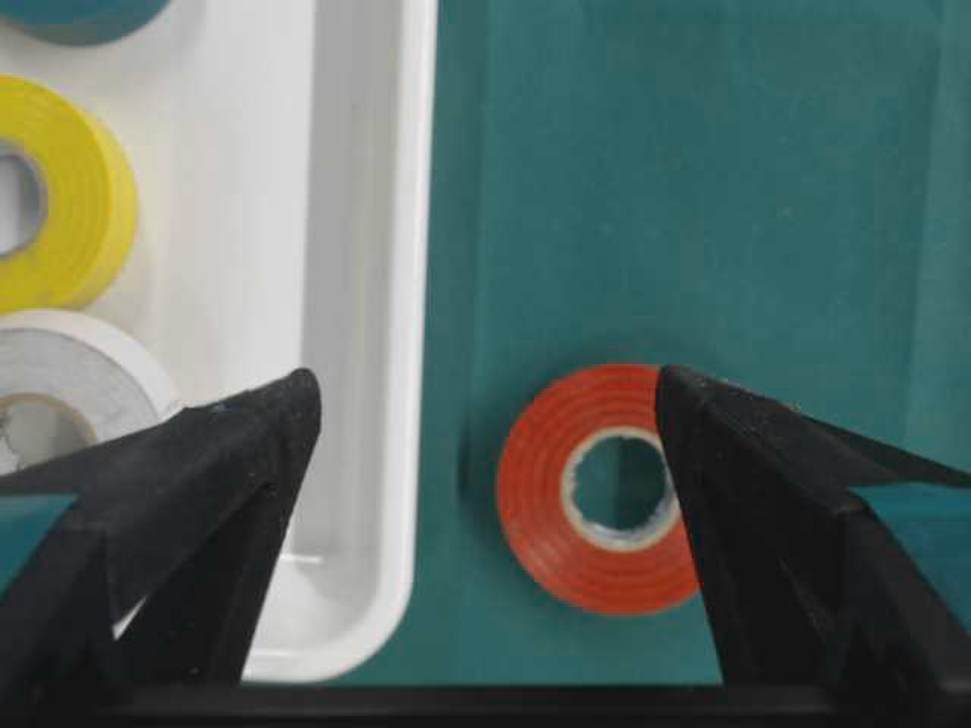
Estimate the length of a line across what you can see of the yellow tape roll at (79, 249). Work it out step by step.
Real span ~ 5.9 cm
Opposite edges: (68, 103), (68, 307)
Span in the image = 307 - 103 = 204 px
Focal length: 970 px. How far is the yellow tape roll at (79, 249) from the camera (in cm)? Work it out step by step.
Distance = focal length * real span / span in the image = 970 * 5.9 / 204 = 28.1 cm
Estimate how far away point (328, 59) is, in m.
0.298
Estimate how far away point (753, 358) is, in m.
0.299
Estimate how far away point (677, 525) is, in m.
0.281
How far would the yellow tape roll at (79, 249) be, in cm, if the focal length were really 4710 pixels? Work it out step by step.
Distance = focal length * real span / span in the image = 4710 * 5.9 / 204 = 136.2 cm
